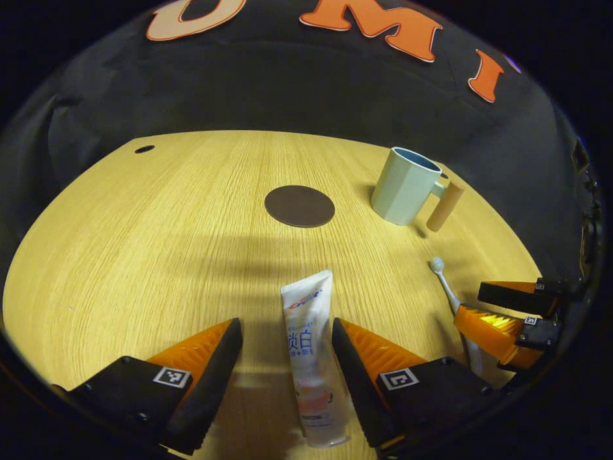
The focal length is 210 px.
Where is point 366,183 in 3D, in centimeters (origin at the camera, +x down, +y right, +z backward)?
(-9.7, 11.1, -36.4)

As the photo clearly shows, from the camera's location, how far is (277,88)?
417 millimetres

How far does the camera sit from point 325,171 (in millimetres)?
372

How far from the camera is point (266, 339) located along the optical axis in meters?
0.14

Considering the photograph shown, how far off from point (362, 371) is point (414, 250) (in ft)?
0.69

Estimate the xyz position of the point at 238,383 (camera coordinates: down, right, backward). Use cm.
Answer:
(12.6, -4.6, -10.6)

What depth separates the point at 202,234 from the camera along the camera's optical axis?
0.21m

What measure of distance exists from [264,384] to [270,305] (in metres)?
0.08

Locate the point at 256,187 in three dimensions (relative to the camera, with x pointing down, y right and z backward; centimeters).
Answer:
(-7.0, -7.1, -29.3)

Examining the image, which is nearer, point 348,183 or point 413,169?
point 413,169

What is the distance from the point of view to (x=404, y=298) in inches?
7.46

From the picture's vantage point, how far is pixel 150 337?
0.11 meters

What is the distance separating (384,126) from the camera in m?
0.54

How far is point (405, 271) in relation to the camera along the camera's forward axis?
8.60 inches

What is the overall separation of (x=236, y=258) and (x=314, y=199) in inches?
5.81

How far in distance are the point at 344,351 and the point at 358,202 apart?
0.25m

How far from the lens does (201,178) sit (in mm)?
293

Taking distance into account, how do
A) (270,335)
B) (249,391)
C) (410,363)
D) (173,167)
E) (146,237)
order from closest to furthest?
(410,363)
(249,391)
(270,335)
(146,237)
(173,167)

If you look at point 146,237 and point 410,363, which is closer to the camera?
point 410,363

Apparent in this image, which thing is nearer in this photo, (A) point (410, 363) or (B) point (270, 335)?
(A) point (410, 363)

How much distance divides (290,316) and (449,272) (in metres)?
0.22

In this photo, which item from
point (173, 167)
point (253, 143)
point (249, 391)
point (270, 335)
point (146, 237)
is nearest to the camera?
point (249, 391)

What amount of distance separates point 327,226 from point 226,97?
1.578 ft
